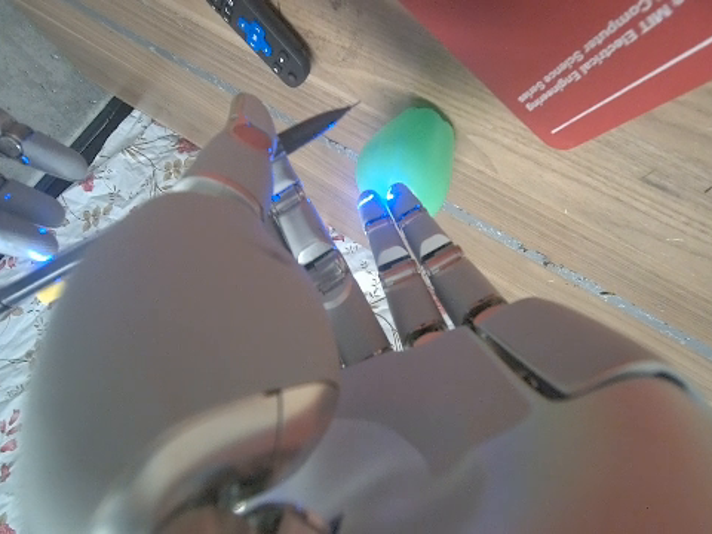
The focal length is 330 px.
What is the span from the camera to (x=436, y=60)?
8.18 inches

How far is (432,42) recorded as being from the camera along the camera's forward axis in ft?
0.65

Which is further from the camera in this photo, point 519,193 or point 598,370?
point 519,193

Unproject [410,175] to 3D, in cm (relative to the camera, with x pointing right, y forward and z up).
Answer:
(3.6, 22.1, 5.5)

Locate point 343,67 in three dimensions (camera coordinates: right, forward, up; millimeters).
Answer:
(-9, 260, 141)

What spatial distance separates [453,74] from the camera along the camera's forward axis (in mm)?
210

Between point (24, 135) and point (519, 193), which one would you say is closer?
point (24, 135)

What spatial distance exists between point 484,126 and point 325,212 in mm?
364

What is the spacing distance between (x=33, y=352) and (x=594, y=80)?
849 millimetres

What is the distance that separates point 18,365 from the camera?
1.979 ft

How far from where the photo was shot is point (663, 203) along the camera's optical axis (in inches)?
7.76

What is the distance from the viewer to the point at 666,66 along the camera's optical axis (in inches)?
4.42

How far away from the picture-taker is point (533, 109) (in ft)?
0.50

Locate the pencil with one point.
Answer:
(31, 282)

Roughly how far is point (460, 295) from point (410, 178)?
126 millimetres

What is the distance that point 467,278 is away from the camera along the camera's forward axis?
11.6cm

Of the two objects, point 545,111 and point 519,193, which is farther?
point 519,193

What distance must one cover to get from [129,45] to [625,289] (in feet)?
2.07
